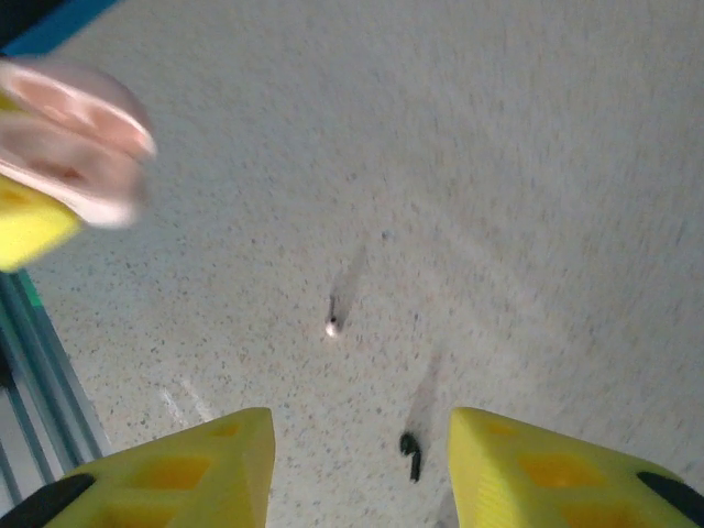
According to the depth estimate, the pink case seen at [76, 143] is 14 cm from the camera.
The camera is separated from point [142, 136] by 14 cm.
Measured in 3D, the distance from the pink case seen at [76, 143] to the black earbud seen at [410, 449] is 27 cm.
